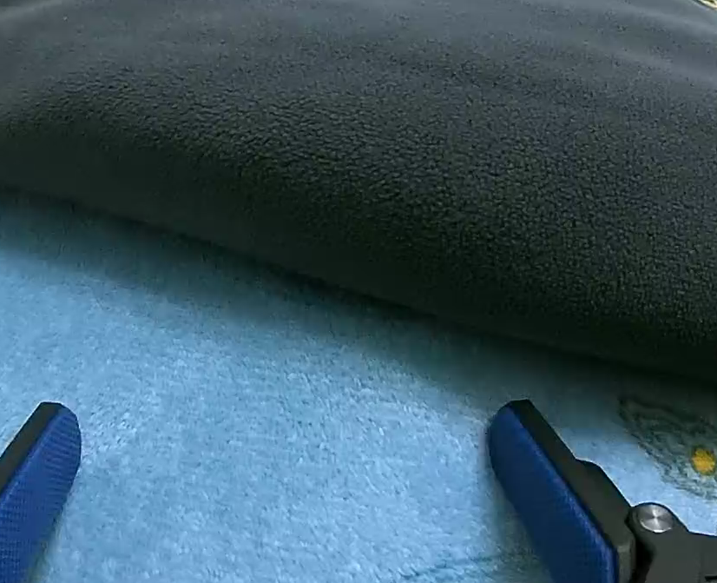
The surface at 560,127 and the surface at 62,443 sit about 0.12m from each other.
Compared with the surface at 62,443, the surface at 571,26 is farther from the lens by 0.03m.
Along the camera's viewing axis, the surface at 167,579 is 0.09m out.
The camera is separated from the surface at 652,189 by 0.10m.
